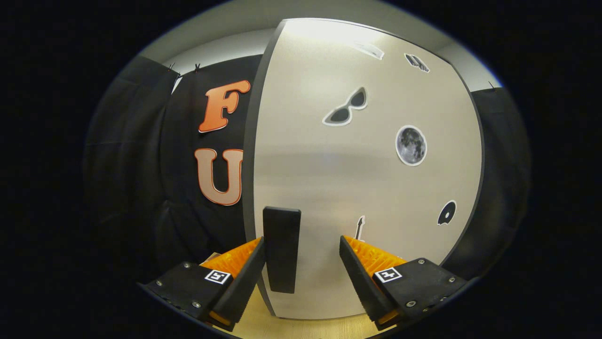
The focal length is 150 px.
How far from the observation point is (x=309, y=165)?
5.40 inches

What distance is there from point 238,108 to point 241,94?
0.304 ft

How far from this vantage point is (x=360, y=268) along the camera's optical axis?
0.265 ft

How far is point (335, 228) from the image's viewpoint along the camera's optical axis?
14.3 cm

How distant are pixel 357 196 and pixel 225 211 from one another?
2.160ft

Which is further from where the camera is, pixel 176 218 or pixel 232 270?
pixel 176 218

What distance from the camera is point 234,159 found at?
59.4cm

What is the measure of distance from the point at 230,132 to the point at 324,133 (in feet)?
1.97

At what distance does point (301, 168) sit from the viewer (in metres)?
0.14

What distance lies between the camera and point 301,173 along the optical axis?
0.14 meters

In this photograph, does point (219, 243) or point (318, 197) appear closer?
point (318, 197)

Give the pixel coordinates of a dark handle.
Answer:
[281, 249]

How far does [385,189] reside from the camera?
139 millimetres

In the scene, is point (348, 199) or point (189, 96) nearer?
point (348, 199)

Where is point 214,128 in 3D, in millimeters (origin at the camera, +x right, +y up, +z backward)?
(-419, 252, -597)

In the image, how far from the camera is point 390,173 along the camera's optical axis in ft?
0.45

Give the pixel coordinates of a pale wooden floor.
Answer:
(301, 325)

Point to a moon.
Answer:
[411, 145]

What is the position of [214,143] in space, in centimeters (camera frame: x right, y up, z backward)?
(-41.3, 16.6, -60.2)

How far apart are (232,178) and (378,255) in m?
0.63
